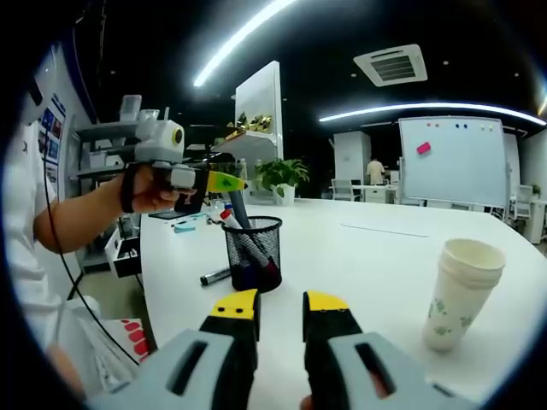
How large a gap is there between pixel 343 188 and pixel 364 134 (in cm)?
335.2

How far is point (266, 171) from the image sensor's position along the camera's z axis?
1.144 m

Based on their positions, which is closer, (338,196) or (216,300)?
(216,300)

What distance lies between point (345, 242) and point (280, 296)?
26.1 cm

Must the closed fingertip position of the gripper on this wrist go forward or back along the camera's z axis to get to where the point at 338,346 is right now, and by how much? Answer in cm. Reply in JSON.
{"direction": "back", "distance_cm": 7.7}

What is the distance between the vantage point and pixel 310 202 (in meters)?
1.216

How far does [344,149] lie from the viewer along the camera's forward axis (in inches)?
231.96

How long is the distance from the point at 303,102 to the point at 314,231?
3.928 metres

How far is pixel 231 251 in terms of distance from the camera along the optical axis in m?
0.237

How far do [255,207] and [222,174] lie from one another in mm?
927

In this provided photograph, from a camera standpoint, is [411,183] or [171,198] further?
[411,183]

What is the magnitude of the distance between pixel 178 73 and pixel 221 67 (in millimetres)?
771

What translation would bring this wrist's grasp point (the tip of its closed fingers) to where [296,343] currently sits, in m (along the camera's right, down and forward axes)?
(0.003, 0.082, 0.012)

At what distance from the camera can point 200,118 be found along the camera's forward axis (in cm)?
404.7

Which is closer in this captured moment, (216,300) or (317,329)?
(317,329)

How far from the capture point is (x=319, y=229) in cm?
56.2

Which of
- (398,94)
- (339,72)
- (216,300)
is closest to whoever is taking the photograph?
(216,300)

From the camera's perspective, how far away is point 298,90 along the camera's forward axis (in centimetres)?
308.7

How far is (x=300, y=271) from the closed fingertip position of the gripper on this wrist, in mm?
185

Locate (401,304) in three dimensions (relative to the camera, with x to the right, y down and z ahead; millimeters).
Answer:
(154, 128, 167)

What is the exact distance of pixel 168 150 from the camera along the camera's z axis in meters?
0.216

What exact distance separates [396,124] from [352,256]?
6.191 metres

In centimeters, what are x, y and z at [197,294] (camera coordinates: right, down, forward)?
(-12.4, 13.3, 22.3)

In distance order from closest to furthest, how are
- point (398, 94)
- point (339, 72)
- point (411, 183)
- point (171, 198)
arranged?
point (171, 198), point (411, 183), point (339, 72), point (398, 94)

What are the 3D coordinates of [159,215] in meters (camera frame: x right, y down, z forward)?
(-0.724, 0.064, 0.892)

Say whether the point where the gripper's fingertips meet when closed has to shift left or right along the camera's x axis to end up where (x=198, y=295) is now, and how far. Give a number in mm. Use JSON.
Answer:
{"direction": "left", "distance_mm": 132}

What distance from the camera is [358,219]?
2.195 feet
